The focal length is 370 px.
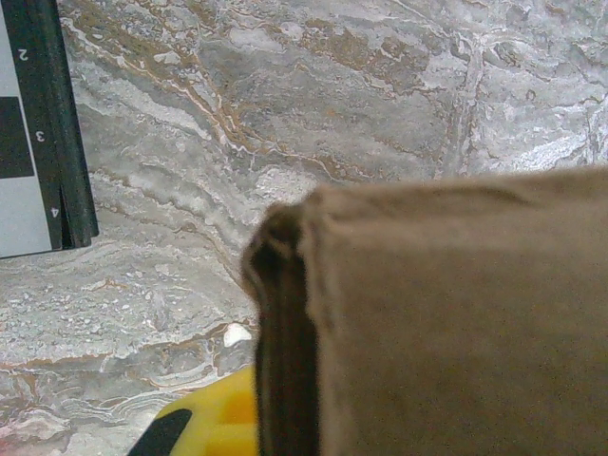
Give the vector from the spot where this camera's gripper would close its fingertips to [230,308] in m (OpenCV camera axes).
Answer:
(-0.061, 0.026, 0.192)

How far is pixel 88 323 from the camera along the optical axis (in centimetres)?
24.7

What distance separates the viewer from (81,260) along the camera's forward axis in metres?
0.24

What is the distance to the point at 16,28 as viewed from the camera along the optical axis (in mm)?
181

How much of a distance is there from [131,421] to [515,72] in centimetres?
46.1

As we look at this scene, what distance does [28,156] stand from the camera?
0.622 feet

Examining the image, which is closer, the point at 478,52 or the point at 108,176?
the point at 108,176

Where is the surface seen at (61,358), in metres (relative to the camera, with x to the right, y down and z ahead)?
(-0.163, 0.086, 0.243)

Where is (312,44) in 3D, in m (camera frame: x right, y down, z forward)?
(0.003, -0.142, 0.285)

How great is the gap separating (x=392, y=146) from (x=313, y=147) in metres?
0.08

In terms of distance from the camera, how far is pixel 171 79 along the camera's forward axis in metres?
0.25

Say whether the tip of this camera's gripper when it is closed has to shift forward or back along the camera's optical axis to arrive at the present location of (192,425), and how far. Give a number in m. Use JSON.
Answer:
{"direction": "back", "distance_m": 0.033}

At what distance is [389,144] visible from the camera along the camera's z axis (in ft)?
1.06

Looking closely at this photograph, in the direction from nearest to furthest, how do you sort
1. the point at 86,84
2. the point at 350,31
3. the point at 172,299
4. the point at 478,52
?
the point at 86,84 → the point at 172,299 → the point at 350,31 → the point at 478,52

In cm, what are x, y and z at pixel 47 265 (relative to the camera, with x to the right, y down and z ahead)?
(-16.5, 2.3, 23.3)

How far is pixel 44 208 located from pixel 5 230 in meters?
0.02

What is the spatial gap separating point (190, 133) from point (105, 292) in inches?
4.80

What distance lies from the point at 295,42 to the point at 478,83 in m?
0.19

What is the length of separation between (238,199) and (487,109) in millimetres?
263

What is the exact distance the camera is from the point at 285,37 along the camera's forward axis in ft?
0.91

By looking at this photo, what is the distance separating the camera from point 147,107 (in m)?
0.24

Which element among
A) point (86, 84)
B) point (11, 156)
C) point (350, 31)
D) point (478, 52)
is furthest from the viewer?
point (478, 52)

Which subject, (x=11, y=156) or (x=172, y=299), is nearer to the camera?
(x=11, y=156)

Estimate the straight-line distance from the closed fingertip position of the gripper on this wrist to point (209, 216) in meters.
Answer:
0.20

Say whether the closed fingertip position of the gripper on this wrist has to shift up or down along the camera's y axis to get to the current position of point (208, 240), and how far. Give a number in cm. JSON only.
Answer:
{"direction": "up", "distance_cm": 2.6}

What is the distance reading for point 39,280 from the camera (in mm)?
233

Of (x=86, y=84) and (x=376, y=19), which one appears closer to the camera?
(x=86, y=84)
